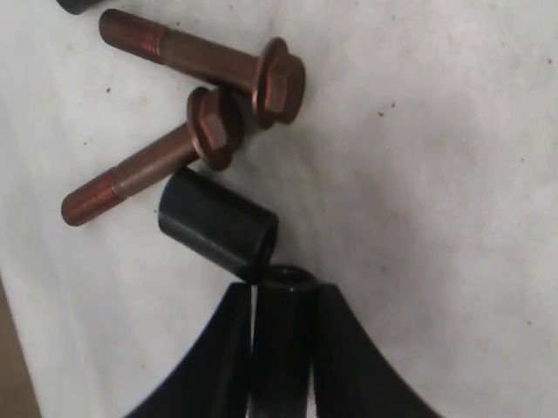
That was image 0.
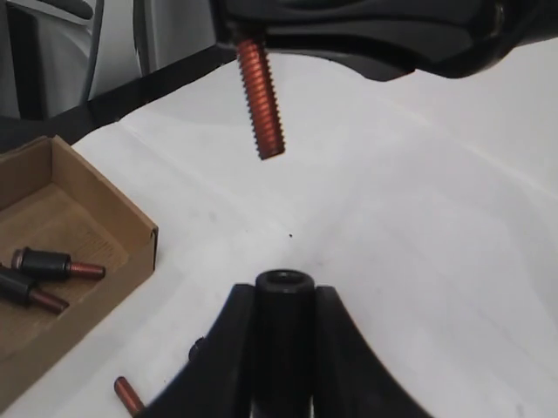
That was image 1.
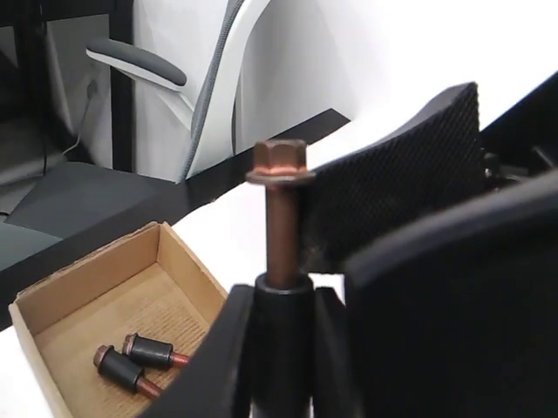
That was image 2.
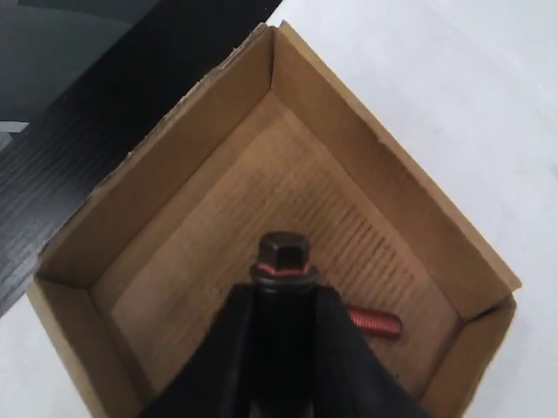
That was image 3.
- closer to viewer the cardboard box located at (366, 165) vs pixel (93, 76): The cardboard box located at (366, 165)
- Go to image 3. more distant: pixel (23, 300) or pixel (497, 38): Pixel (497, 38)
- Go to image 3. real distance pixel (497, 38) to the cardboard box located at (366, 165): 0.12 m
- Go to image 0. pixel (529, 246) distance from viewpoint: 0.12 m
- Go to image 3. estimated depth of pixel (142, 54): 0.26 m
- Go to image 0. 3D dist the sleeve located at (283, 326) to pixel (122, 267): 0.07 m
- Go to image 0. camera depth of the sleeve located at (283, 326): 0.10 m
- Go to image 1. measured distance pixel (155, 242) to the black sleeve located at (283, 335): 0.26 m
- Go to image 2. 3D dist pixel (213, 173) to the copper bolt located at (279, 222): 0.50 m
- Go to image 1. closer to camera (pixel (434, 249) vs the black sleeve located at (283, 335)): The black sleeve located at (283, 335)
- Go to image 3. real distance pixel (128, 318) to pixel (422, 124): 0.18 m
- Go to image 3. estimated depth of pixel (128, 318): 0.21 m
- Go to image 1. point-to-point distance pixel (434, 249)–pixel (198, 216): 0.24 m
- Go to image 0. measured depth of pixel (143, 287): 0.15 m
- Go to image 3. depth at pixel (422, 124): 0.24 m
